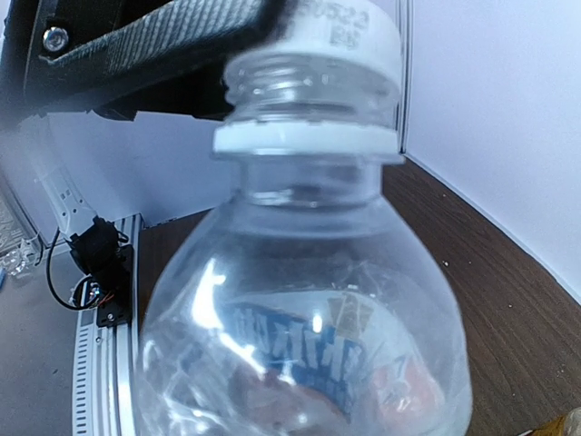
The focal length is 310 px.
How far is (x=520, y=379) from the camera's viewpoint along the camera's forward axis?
1.002 feet

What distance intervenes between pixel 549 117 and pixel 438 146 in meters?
0.323

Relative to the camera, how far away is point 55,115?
0.488 m

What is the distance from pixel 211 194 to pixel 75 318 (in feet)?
1.378

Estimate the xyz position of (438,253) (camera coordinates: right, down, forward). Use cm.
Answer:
(25.7, 6.8, 51.1)

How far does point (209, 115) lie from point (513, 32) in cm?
59.5

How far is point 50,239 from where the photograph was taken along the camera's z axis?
60.0 centimetres

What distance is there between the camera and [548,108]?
0.384m

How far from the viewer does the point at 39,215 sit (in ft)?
1.832

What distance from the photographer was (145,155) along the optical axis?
615 millimetres

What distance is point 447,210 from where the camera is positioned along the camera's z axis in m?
0.603

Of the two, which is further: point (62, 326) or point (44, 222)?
point (44, 222)

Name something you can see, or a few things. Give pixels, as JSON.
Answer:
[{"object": "clear bottle", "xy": [300, 301]}, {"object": "white ring", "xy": [309, 138]}]

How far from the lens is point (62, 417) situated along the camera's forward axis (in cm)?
29.6

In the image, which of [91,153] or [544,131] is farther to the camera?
[91,153]

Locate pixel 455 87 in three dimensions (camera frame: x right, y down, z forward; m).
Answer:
(0.357, -0.286, 0.582)

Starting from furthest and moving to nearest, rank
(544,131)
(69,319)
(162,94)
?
(69,319) → (544,131) → (162,94)

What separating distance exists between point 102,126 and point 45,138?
229 mm
